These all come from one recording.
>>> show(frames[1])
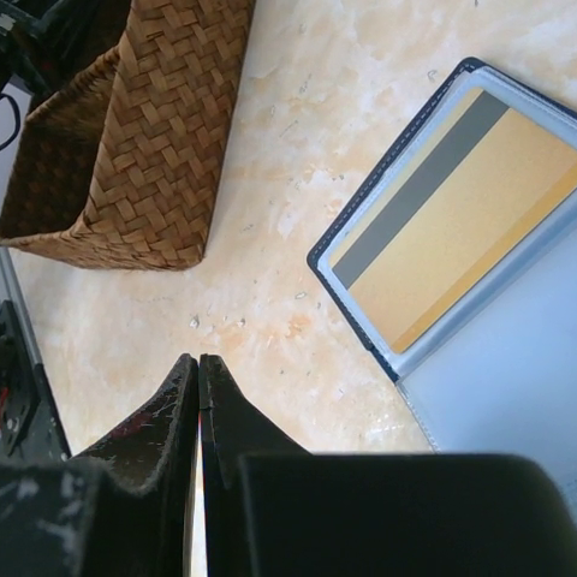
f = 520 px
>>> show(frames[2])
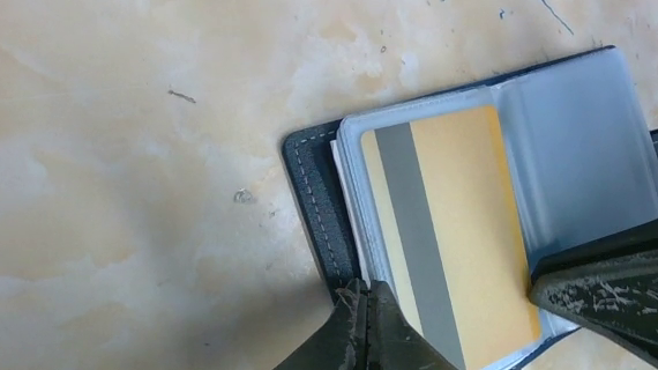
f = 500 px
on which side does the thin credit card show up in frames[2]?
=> right
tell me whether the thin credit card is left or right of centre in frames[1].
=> right
